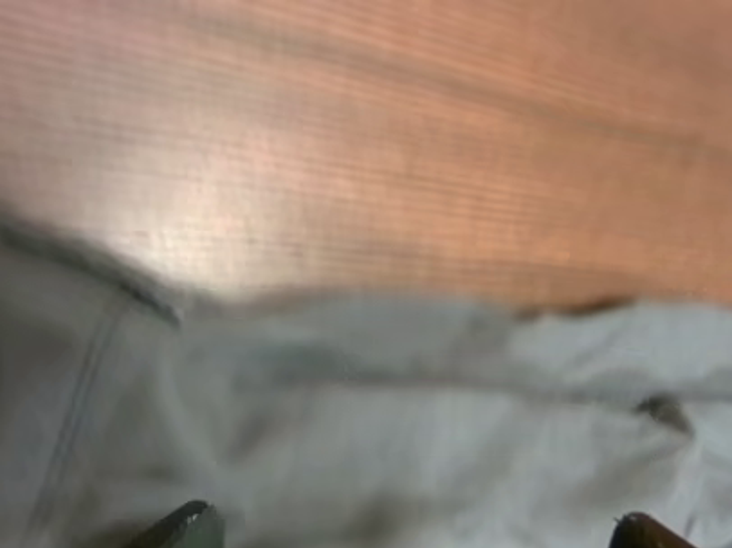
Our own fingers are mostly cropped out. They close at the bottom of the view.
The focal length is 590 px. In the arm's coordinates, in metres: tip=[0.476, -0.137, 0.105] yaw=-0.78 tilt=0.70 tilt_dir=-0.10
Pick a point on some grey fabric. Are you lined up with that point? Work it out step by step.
Grey fabric: pixel (420, 440)
Where the gripper would land if lowered straight down: (225, 416)
Offset right in the picture ≈ 0.075 m
Offset up in the picture ≈ -0.016 m
Picture right, in the arm's axes = (cos(yaw), sin(yaw)) = (cos(-0.78), sin(-0.78)) = (0.711, -0.703)
Picture up, in the arm's axes = (-sin(yaw), cos(yaw)) = (0.703, 0.711)
Move = offset right · picture right + offset up · picture up = 0.075 · (0.711, -0.703) + (-0.016) · (0.703, 0.711) = (0.042, -0.064) m
New position = tip + move = (0.476, -0.137) + (0.042, -0.064) = (0.518, -0.201) m
Length of the move = √(0.042² + (-0.064)²) = 0.077 m
Lined up (within 0.02 m)? 0.077 ≥ 0.02, so no
